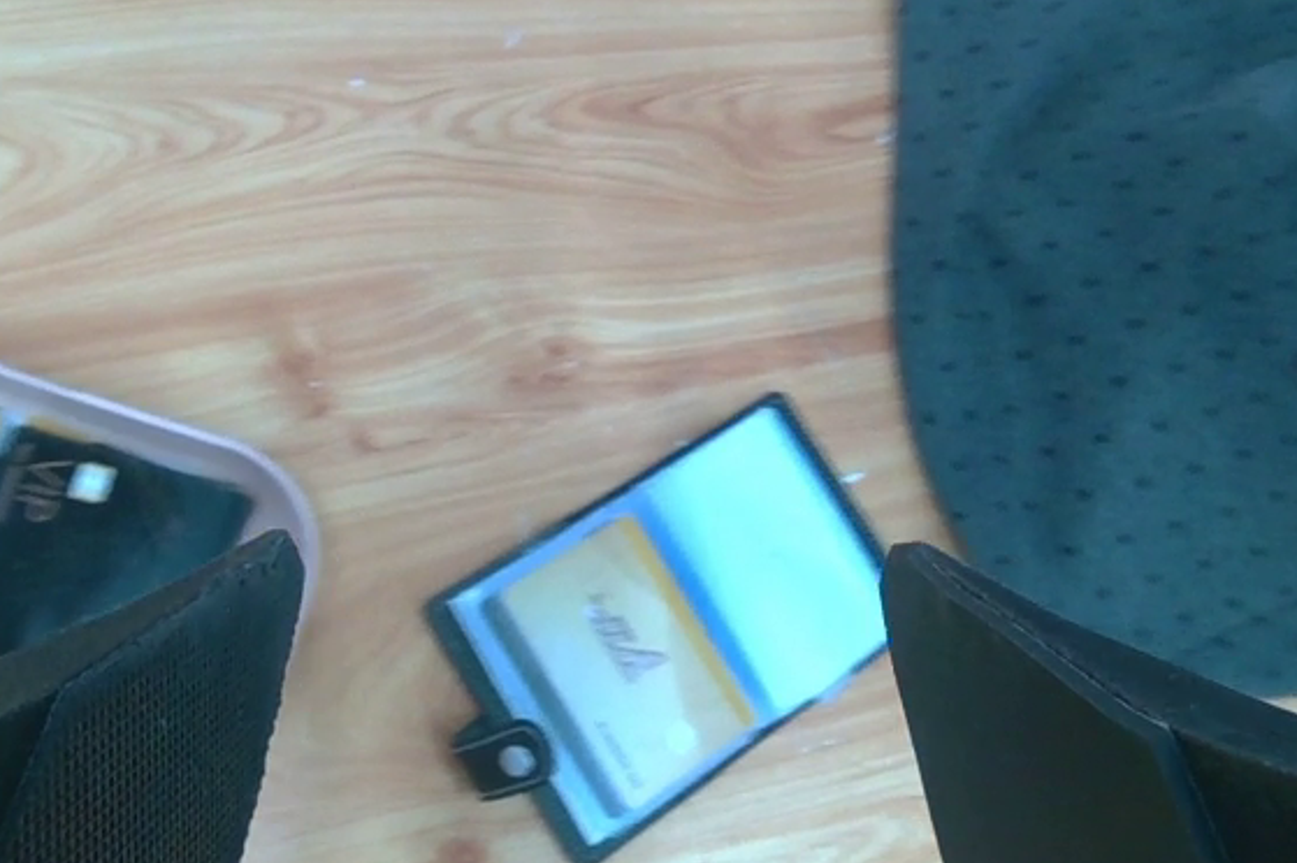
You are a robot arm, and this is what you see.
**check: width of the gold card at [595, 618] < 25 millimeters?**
no

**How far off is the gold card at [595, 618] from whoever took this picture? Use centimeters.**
around 34.3 centimeters

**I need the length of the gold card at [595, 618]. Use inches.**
around 3.4 inches

